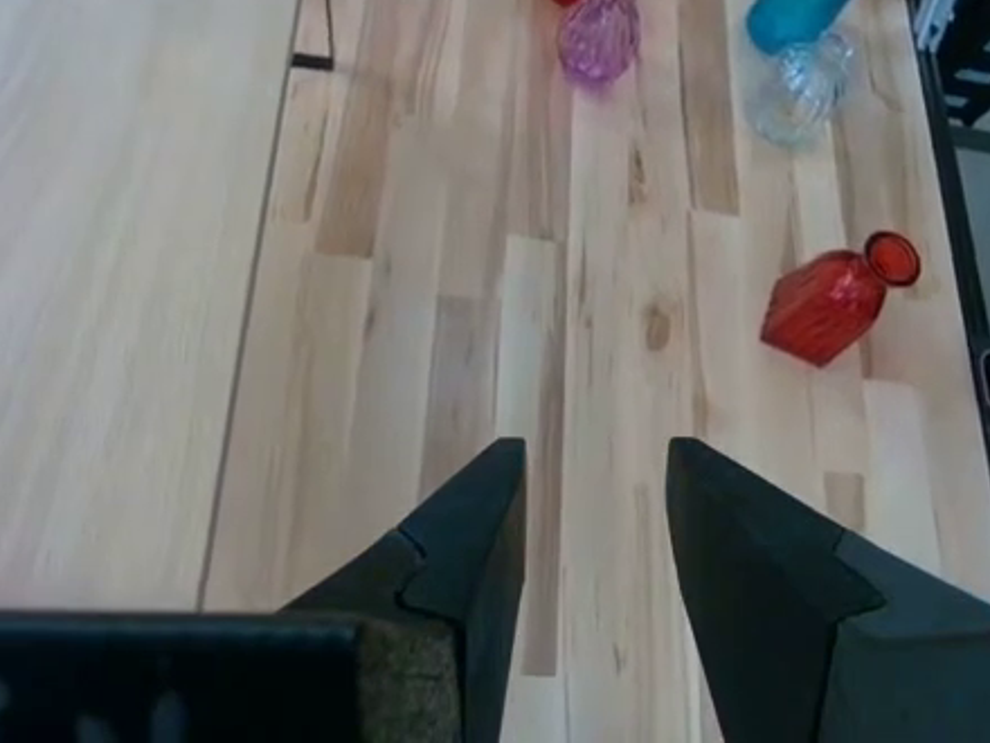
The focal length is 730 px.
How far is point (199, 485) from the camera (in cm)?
28.0
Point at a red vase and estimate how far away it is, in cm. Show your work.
Location: (829, 296)
Endpoints: (808, 264), (870, 326)
Size in the image = sqrt((870 - 808)^2 + (326 - 264)^2) = 88 px
Real size ≈ 5.6 cm
Distance from the camera = focal length * real size / size in the image = 730 * 5.6 / 88 = 46.5 cm
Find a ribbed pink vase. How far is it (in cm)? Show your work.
Location: (604, 19)
Endpoints: (574, 4), (638, 17)
Size in the image = sqrt((638 - 574)^2 + (17 - 4)^2) = 65 px
Real size ≈ 4.6 cm
Distance from the camera = focal length * real size / size in the image = 730 * 4.6 / 65 = 51.7 cm
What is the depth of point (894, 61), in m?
0.648
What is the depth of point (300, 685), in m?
0.035
